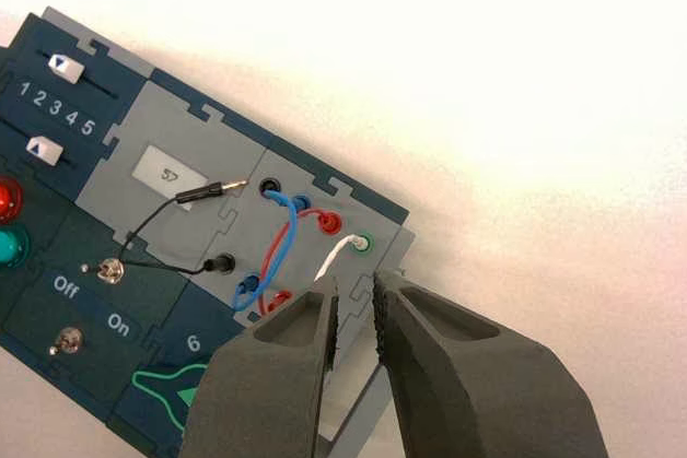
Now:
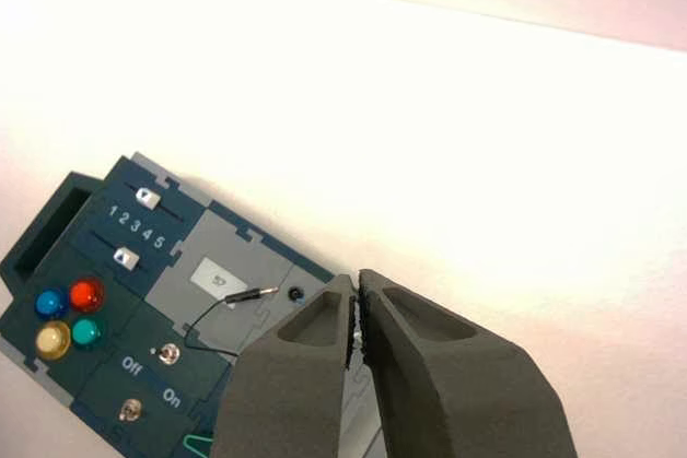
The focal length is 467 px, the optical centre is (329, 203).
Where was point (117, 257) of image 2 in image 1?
[31, 149]
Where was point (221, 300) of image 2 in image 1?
[172, 199]
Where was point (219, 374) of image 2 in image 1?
[176, 294]
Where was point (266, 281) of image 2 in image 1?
[231, 172]
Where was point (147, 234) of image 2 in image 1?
[71, 118]
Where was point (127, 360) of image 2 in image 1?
[59, 280]
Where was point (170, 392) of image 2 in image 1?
[115, 318]
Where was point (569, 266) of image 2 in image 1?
[629, 145]
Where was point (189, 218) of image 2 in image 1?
[126, 93]
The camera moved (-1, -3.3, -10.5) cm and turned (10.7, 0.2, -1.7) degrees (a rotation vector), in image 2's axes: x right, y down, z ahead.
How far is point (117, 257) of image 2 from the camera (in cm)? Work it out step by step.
Match in image 1: (31, 149)
Lens distortion: small
With the camera's turn undone = (31, 149) rotated by (-10.7, -0.2, 1.7) degrees = (31, 228)
Parallax in x = 31 - 117 = -86 px
Pixels from centre = 31 - 329 = -298 px
Depth = (focal length · move right - pixels from centre · move ahead) / parallax = (467 · (-1) - (-298) · (-10.5)) / (-86) = (-467 - 3129) / (-86) = -3596 / (-86) = 41.8 cm
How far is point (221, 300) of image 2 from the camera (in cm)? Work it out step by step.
Match in image 1: (172, 199)
Lens distortion: small
With the camera's turn undone = (172, 199) rotated by (-10.7, -0.2, 1.7) degrees = (167, 282)
Parallax in x = 167 - 221 = -54 px
Pixels from centre = 167 - 329 = -162 px
Depth = (focal length · move right - pixels from centre · move ahead) / parallax = (467 · (-1) - (-162) · (-10.5)) / (-54) = (-467 - 1701) / (-54) = -2168 / (-54) = 40.1 cm
